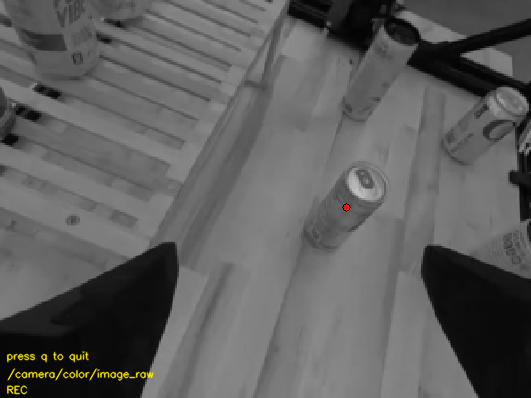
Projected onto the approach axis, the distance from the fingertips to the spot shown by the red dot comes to 26.0 centimetres.
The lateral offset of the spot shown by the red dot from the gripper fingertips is 6.3 centimetres to the right.
